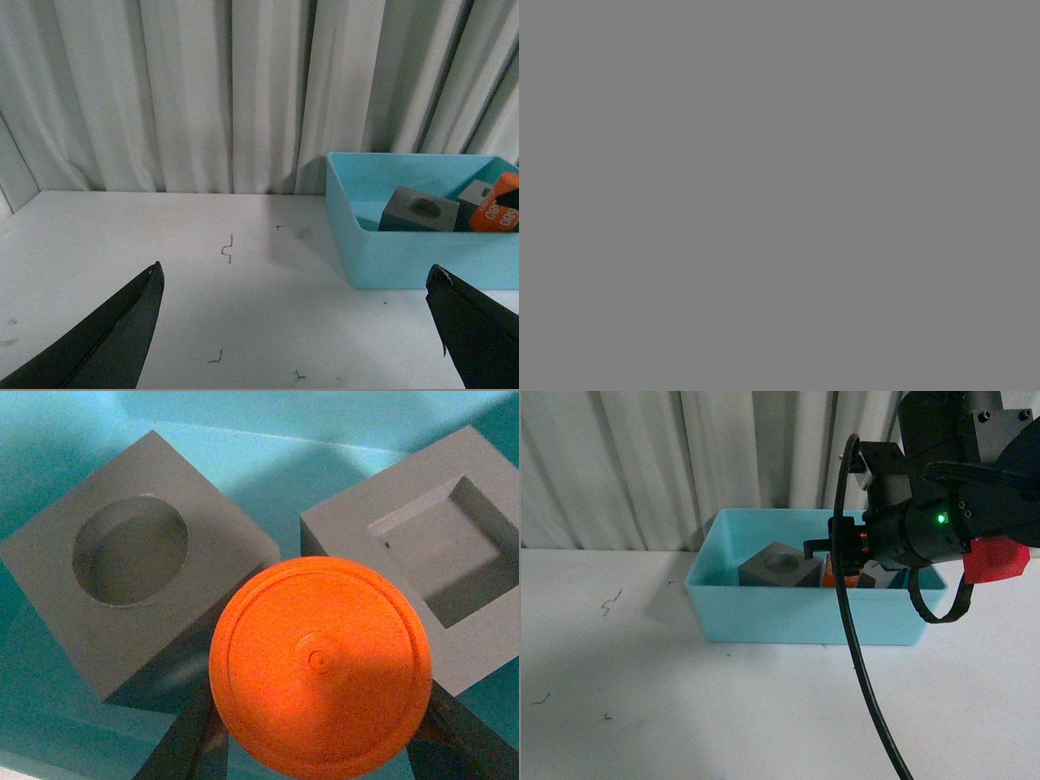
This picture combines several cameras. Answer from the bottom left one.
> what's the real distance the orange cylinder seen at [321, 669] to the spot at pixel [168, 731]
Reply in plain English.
Somewhere around 1.3 in.
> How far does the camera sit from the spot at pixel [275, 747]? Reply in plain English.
Somewhere near 3.2 in.
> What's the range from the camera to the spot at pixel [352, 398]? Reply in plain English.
The spot at pixel [352, 398] sits about 9.6 in away.
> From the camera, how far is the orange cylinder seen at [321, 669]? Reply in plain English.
The camera is 3.3 in from the orange cylinder seen at [321, 669].
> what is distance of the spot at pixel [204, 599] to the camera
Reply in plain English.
Maybe 6.2 in.
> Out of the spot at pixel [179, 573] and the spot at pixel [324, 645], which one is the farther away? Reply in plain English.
Probably the spot at pixel [179, 573].
